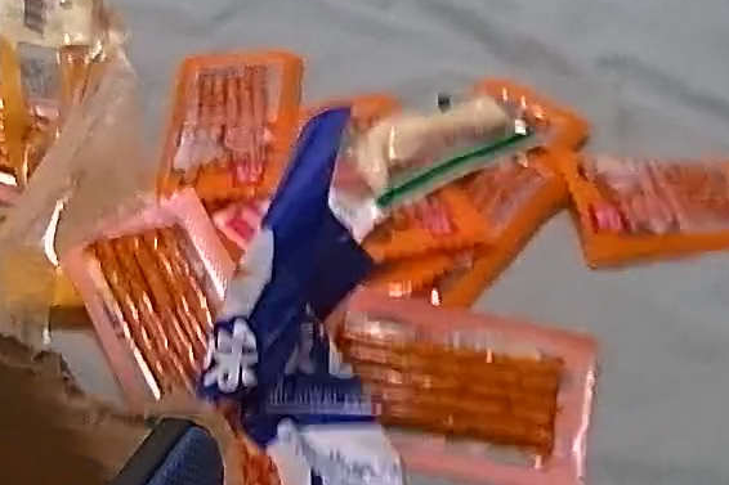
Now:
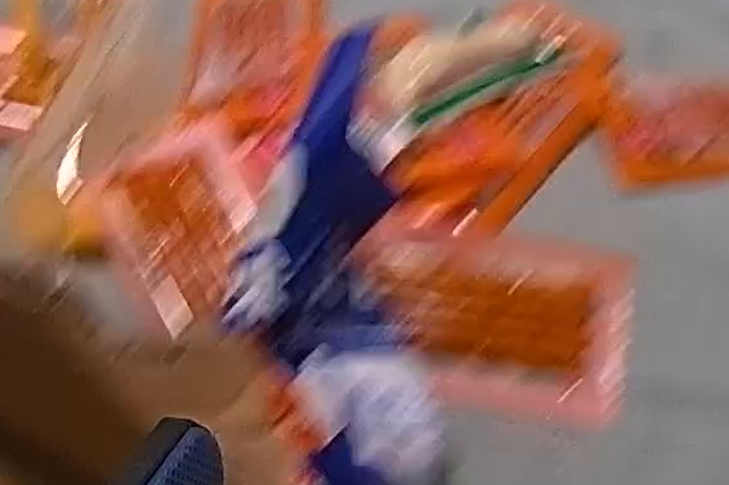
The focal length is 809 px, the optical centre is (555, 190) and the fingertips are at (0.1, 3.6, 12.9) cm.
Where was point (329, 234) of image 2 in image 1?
[303, 305]
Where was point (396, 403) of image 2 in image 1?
[367, 472]
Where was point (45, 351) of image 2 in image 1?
[29, 407]
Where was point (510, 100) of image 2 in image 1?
[480, 179]
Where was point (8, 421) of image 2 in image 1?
out of view
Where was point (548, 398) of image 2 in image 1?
[515, 471]
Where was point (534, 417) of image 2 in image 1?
out of view
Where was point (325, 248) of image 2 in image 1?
[300, 319]
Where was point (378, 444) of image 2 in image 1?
out of view
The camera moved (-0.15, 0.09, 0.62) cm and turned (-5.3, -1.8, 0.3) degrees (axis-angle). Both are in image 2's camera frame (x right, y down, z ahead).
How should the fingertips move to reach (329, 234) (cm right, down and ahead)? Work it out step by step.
Same point in image 1: (303, 305)
Lens distortion: small
With the camera's turn undone = (303, 305) rotated by (5.3, 1.8, -0.3) degrees = (333, 230)
Shift in x = 333 − 329 = 4 px, too small to triangulate
Estimated depth ≈ 25.3 cm
Right of the camera ≈ -7.3 cm
Down from the camera ≈ 1.4 cm
Offset = (right, down, depth) − fingertips = (-7.3, 1.4, 25.3) − (0.1, 3.6, 12.9) = (-7.4, -2.2, 12.4) cm
Would the fingertips close on that exact spot? no
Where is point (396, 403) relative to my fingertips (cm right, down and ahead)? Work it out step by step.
Same point in image 1: (367, 472)
Lens distortion: too large to triangulate
Estimated depth ≈ 22.1 cm
Right of the camera ≈ -4.5 cm
Down from the camera ≈ 6.1 cm
Offset = (right, down, depth) − fingertips = (-4.5, 6.1, 22.1) − (0.1, 3.6, 12.9) = (-4.6, 2.5, 9.2) cm
Would the fingertips close on that exact spot? no
